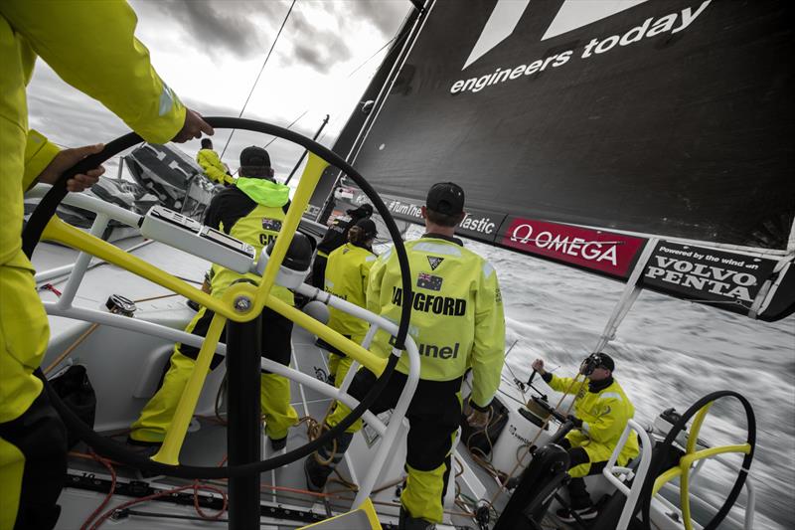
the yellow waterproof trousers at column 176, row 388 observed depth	7 feet
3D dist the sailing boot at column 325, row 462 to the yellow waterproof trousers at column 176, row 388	3 feet
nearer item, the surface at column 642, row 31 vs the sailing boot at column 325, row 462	the sailing boot at column 325, row 462
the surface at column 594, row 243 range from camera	9 feet
